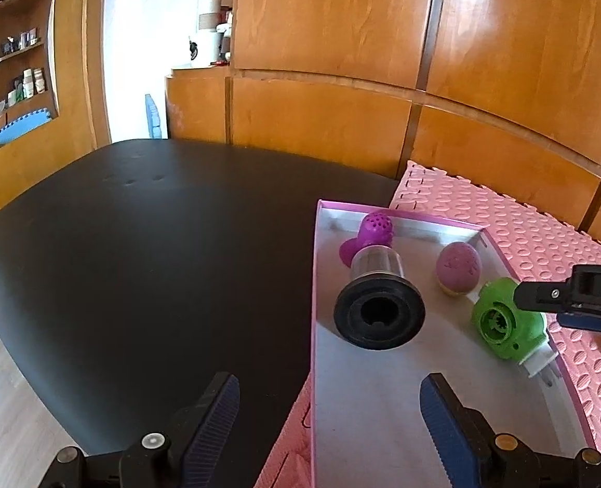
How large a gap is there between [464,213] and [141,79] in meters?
1.601

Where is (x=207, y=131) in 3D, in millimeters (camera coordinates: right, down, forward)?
(-224, -274, 712)

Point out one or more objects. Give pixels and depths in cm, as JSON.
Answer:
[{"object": "black desk", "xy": [123, 267], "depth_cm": 32.8}]

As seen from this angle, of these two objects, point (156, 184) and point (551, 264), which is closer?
point (551, 264)

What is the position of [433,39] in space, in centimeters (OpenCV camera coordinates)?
(20.7, -35.3, 42.2)

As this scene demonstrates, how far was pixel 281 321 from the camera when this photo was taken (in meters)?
0.264

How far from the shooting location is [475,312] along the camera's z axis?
22.3 centimetres

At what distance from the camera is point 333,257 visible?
0.288 meters

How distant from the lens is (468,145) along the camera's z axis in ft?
1.608

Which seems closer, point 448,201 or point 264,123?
point 448,201

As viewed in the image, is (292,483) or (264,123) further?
(264,123)

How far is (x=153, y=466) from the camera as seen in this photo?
0.057 metres

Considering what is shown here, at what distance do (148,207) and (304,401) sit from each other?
1.234ft

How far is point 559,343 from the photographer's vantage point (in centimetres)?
22.3

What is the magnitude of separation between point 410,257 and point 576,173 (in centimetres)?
42.5

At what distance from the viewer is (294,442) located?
15.8 cm

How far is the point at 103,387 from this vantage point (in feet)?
0.675

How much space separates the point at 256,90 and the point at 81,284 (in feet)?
1.625
